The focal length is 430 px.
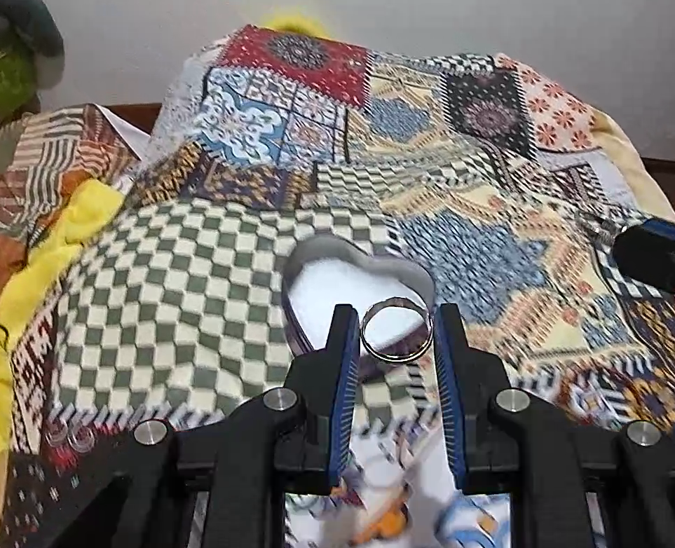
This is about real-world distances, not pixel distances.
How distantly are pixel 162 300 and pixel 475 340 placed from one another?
8.12 inches

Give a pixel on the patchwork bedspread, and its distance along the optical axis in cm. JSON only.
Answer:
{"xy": [467, 193], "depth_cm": 40.7}

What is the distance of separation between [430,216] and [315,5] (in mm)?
1195

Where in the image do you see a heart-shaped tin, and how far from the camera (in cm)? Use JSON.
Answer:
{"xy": [319, 251], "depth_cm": 30.1}

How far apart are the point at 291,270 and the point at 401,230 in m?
0.105

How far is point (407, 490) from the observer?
0.192 meters

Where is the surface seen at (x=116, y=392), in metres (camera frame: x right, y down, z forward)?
(-0.139, 0.077, 0.237)

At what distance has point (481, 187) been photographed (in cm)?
40.7

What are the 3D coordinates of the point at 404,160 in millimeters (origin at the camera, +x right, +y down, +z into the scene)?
(83, -141, 521)

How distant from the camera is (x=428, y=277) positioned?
282 mm

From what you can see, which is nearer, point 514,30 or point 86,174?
point 86,174

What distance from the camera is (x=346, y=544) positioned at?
0.173 meters

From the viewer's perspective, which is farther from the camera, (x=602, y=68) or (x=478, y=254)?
(x=602, y=68)

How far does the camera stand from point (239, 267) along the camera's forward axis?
0.309 m

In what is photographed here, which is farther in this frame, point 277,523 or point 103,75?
point 103,75

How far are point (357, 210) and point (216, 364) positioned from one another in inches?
7.18

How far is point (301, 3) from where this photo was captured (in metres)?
1.203

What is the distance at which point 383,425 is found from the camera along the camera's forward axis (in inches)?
9.38

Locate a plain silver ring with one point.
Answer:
(394, 331)

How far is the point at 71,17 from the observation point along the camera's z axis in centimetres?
114.2
